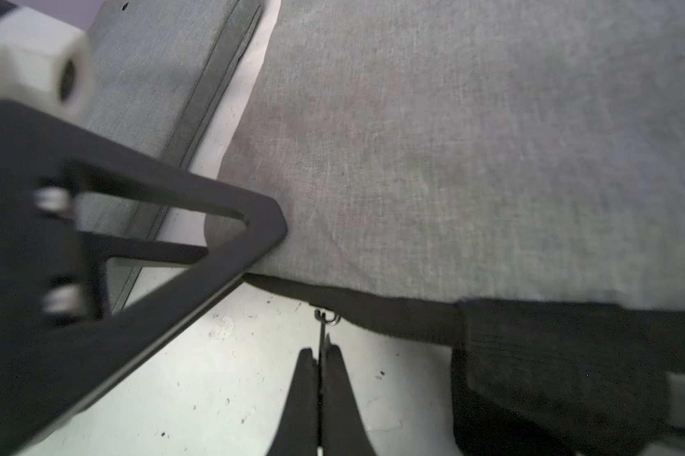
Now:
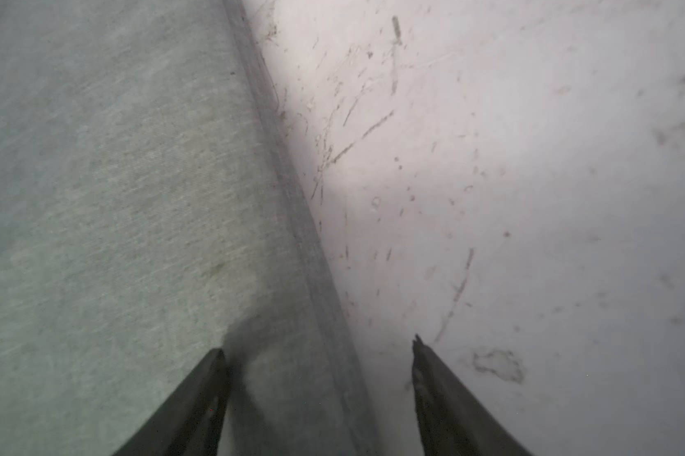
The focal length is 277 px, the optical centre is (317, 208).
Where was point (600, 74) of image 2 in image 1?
out of view
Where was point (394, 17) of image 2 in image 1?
out of view
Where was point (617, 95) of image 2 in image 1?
out of view
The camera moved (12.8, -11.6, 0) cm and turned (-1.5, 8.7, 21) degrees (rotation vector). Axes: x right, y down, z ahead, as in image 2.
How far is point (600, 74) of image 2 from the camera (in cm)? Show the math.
Same point in image 1: out of view, so can't triangulate
Estimated depth: about 10.0 cm
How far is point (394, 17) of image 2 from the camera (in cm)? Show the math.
Same point in image 1: out of view, so can't triangulate
Estimated depth: about 13.6 cm
